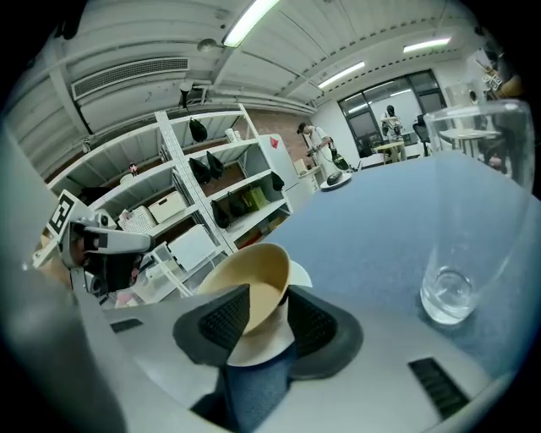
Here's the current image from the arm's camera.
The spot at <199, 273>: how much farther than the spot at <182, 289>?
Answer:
320 mm
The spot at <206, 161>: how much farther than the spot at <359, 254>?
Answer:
1020 mm
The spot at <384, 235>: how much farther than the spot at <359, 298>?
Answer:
48 mm
